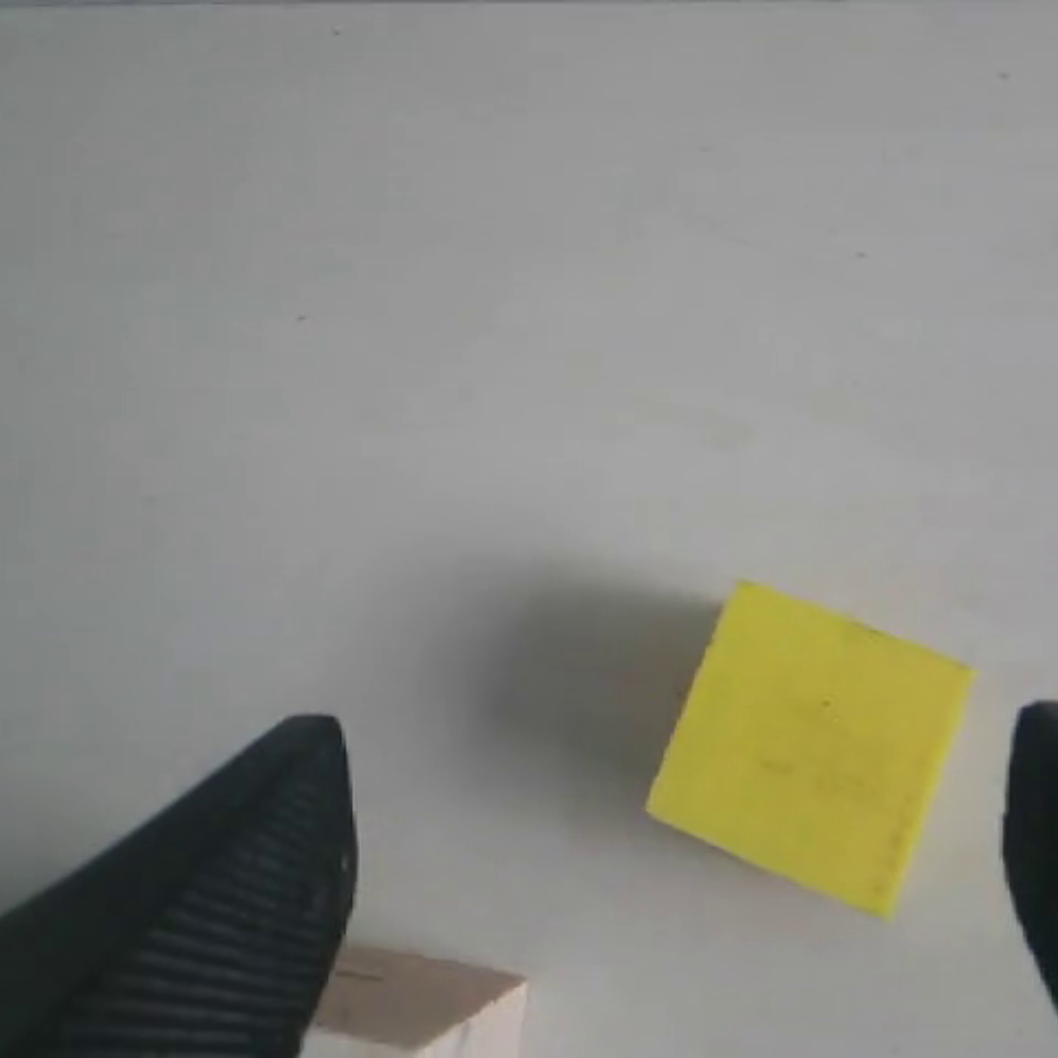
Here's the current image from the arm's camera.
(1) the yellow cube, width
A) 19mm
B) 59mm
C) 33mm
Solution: B) 59mm
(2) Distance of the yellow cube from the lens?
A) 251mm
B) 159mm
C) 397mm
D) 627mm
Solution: A) 251mm
